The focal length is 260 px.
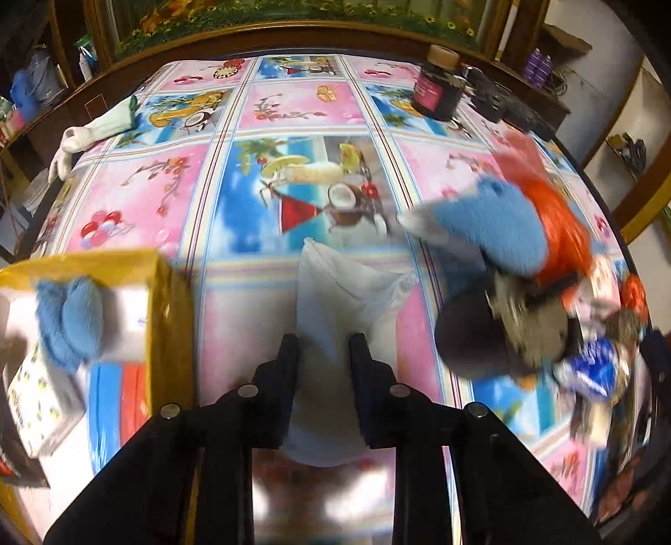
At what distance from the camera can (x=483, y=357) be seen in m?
0.101

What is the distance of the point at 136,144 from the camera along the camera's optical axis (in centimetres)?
19.6

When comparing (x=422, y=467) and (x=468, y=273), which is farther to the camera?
(x=468, y=273)

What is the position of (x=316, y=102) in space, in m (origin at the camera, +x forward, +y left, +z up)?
(0.248, 0.019, 0.191)

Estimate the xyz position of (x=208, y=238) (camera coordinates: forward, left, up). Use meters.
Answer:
(0.153, 0.081, 0.022)

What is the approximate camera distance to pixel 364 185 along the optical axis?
0.615 feet

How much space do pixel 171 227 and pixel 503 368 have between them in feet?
0.698

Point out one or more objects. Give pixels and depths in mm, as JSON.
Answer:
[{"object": "pale translucent plastic bag", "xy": [336, 293], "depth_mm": 139}]

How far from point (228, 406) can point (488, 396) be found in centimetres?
14.0

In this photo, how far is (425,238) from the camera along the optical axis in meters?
0.165

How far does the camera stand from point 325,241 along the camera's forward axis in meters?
0.160

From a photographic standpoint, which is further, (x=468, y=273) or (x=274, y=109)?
(x=274, y=109)

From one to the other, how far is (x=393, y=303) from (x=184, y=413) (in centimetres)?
11.5

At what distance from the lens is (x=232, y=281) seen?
0.142 metres

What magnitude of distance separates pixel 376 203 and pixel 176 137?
21.1cm

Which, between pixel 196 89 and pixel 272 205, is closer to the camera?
pixel 272 205

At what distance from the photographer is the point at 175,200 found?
0.543ft

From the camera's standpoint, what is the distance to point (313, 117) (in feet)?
0.755
